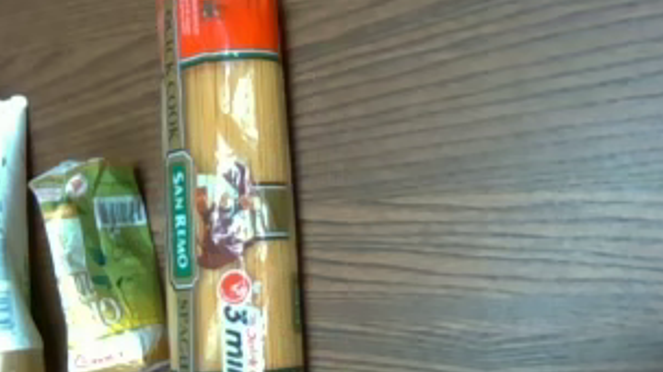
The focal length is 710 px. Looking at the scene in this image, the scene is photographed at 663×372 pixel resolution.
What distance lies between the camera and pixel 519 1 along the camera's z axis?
0.384m

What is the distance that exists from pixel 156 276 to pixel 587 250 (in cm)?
25.9

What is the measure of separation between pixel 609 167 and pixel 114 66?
32.8cm

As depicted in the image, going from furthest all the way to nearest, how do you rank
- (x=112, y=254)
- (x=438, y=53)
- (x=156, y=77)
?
(x=156, y=77) > (x=112, y=254) > (x=438, y=53)

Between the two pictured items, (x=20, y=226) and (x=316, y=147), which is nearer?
(x=316, y=147)

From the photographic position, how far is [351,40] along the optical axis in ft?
1.387

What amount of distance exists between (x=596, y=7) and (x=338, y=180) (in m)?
0.166

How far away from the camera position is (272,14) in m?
0.422

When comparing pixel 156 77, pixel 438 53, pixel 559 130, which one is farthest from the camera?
pixel 156 77

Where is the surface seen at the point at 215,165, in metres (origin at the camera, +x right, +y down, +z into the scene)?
(-0.066, -0.011, 0.404)

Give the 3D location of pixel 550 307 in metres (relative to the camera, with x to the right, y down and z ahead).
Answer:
(0.111, 0.062, 0.356)

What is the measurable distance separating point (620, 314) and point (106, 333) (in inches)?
11.11

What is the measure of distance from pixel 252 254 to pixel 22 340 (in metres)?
0.174

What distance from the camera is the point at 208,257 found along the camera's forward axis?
39.8 centimetres

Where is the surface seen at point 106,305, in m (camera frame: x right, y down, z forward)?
(-0.132, 0.070, 0.415)

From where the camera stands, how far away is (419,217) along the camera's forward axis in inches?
15.40

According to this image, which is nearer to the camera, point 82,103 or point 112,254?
point 112,254

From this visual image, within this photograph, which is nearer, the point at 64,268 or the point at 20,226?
the point at 64,268

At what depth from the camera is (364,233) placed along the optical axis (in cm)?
40.3

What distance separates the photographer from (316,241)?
41.4cm

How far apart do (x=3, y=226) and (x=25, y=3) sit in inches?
6.99

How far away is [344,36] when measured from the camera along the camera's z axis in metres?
0.425

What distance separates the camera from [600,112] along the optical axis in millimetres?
359
